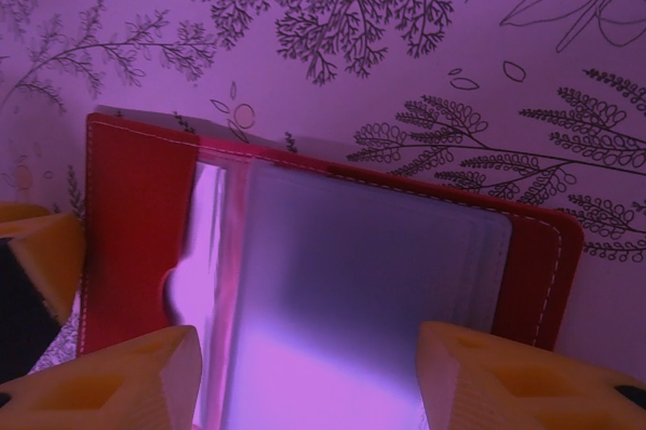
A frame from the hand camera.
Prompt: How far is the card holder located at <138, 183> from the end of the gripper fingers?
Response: 8.6cm

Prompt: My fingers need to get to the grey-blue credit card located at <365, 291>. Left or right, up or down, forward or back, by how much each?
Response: Right 1.5cm / up 0.2cm / forward 1.5cm

